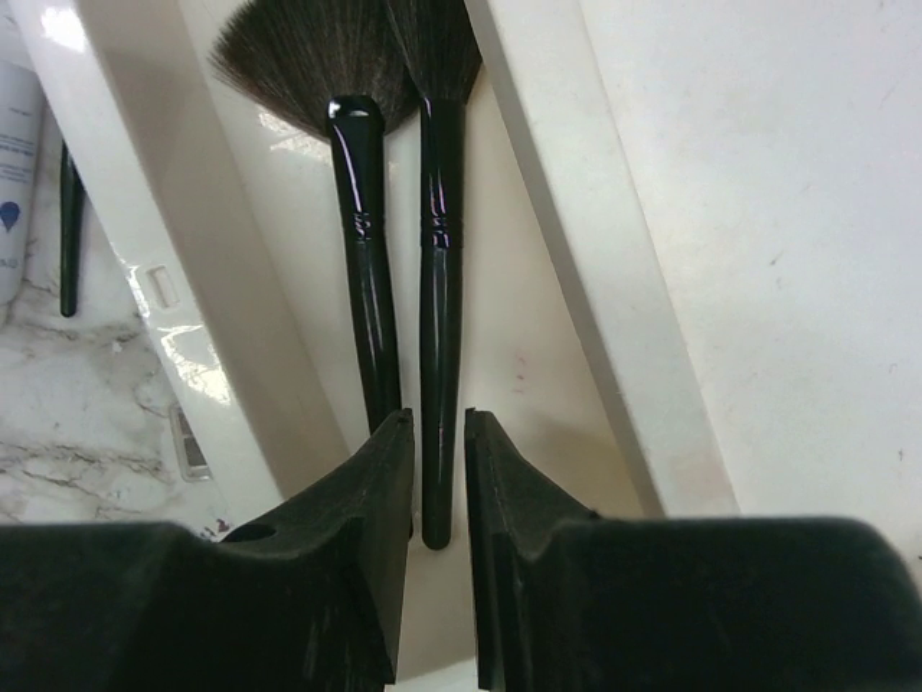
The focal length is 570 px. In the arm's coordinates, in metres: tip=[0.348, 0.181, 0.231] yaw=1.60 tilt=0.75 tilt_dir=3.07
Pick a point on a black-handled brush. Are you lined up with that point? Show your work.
Black-handled brush: pixel (434, 32)
Going straight down, the gripper lands at: (438, 395)
Error right in the image ≈ 0.001 m
Error up in the image ≈ 0.110 m
Image right, in the arm's axes = (cos(yaw), sin(yaw)) = (cos(1.60), sin(1.60)) = (-0.029, 1.000)
Image up, in the arm's axes = (-sin(yaw), cos(yaw)) = (-1.000, -0.029)
Move = error right × image right + error up × image up = 0.001 × (-0.029, 1.000) + 0.110 × (-1.000, -0.029) = (-0.110, -0.002) m
Goal = tip + move = (0.348, 0.181) + (-0.110, -0.002) = (0.238, 0.179) m
Distance to move = √((-0.110)² + (-0.002)²) = 0.110 m
Lined up (within 0.02 m)? 0.110 ≥ 0.02, so no
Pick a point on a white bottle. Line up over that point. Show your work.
White bottle: pixel (18, 201)
Going straight down, the gripper lands at: (438, 395)
Error right in the image ≈ -0.230 m
Error up in the image ≈ 0.088 m
Image right, in the arm's axes = (cos(yaw), sin(yaw)) = (cos(1.60), sin(1.60)) = (-0.029, 1.000)
Image up, in the arm's axes = (-sin(yaw), cos(yaw)) = (-1.000, -0.029)
Move = error right × image right + error up × image up = -0.230 × (-0.029, 1.000) + 0.088 × (-1.000, -0.029) = (-0.081, -0.233) m
Goal = tip + move = (0.348, 0.181) + (-0.081, -0.233) = (0.267, -0.052) m
Distance to move = √((-0.081)² + (-0.233)²) = 0.247 m
Lined up before moving (within 0.02 m)? 0.247 ≥ 0.02, so no
